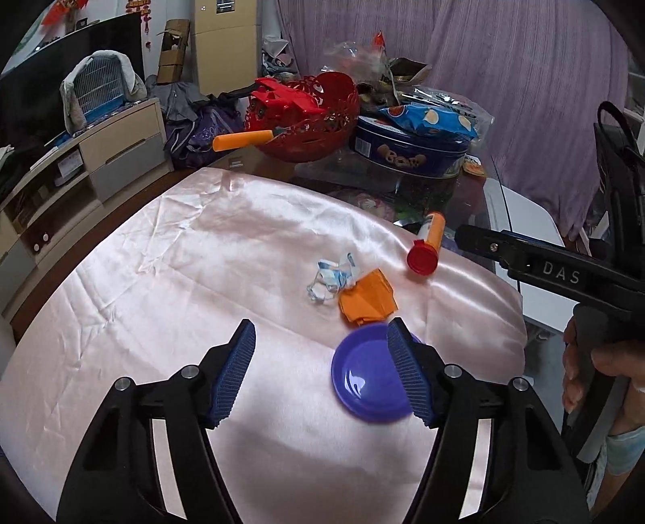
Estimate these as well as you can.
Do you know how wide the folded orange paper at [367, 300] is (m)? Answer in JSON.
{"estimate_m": 0.046}

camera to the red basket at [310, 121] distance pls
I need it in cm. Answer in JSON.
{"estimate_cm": 30.6}

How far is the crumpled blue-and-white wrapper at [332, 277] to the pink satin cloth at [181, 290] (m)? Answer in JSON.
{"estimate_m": 0.150}

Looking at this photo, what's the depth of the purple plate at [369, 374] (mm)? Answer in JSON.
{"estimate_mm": 171}

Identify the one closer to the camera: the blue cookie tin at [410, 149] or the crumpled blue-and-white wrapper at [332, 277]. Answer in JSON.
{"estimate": "crumpled blue-and-white wrapper"}

